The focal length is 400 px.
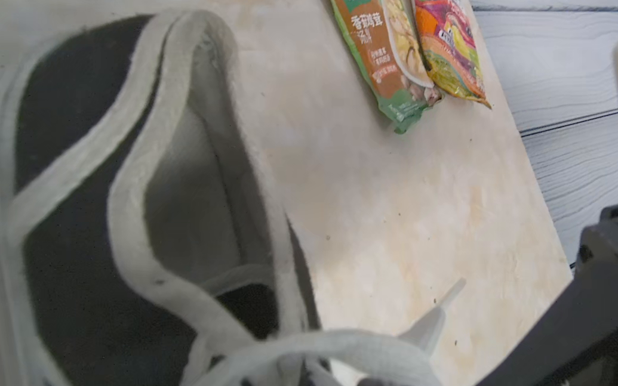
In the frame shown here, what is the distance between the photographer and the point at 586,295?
102mm

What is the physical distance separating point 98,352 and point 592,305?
0.412ft

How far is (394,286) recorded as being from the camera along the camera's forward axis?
270mm

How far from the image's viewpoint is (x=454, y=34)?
402 mm

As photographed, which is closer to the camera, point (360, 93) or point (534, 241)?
point (360, 93)

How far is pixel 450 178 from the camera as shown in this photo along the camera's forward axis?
370 mm

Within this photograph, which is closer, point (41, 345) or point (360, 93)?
point (41, 345)

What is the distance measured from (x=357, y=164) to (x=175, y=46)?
179mm

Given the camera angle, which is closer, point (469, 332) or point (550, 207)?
point (469, 332)

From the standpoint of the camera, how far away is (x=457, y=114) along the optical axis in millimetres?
423

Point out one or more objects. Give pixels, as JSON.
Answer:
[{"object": "white lace", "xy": [347, 343]}]

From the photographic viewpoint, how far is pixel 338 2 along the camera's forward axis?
0.969 ft

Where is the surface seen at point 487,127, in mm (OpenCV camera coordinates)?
(230, -78, 477)

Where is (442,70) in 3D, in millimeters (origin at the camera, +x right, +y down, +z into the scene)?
(135, -116, 378)

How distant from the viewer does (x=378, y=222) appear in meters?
0.276

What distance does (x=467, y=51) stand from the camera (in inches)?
16.95

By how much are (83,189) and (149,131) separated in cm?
2.0

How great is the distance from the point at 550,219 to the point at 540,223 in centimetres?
5.9
